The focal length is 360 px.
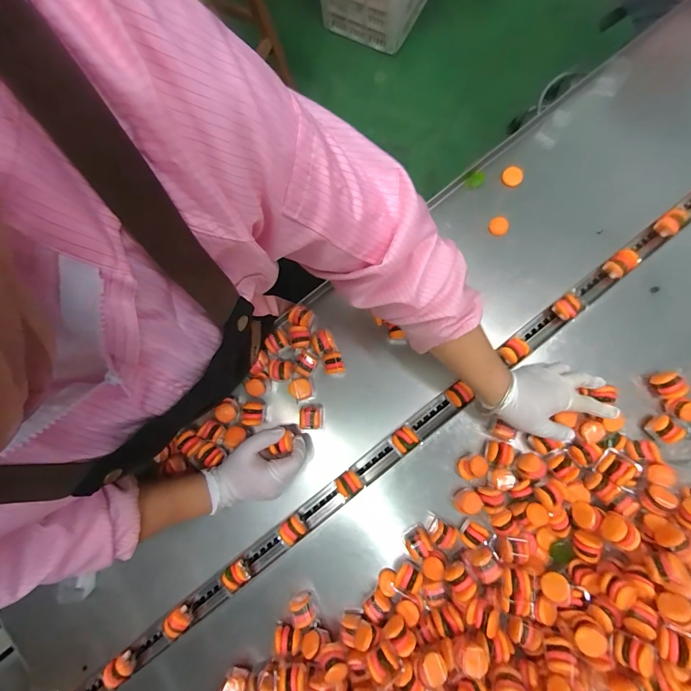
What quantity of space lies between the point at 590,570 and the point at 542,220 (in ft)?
1.541

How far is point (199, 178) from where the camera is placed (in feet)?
0.640

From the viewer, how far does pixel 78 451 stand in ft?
0.848

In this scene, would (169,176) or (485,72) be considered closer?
(169,176)

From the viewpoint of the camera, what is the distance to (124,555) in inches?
15.57

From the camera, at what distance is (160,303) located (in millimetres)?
257

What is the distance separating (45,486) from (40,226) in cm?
20.6

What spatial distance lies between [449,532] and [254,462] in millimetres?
267

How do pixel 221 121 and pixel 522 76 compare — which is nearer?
pixel 221 121

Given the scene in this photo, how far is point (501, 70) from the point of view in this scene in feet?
4.409

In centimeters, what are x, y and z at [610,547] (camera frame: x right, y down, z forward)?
(33.9, 25.8, 45.6)

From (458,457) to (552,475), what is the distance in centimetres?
11.8

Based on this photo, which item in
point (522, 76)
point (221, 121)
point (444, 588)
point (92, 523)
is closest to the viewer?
point (221, 121)

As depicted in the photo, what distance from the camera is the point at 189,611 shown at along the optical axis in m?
0.508

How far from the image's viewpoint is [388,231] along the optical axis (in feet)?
1.088

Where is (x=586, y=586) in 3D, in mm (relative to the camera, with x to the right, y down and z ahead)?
(285, 286, 423)

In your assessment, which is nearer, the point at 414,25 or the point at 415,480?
the point at 415,480

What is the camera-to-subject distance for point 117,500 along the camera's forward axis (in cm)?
39.5

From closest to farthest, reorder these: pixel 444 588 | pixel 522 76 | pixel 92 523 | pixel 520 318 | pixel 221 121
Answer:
pixel 221 121
pixel 92 523
pixel 444 588
pixel 520 318
pixel 522 76

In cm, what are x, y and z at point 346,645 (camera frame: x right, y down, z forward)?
(0.1, 38.0, 45.3)

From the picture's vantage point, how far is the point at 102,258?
183 mm

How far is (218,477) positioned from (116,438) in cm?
20.2

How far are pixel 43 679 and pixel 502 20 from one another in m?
2.077
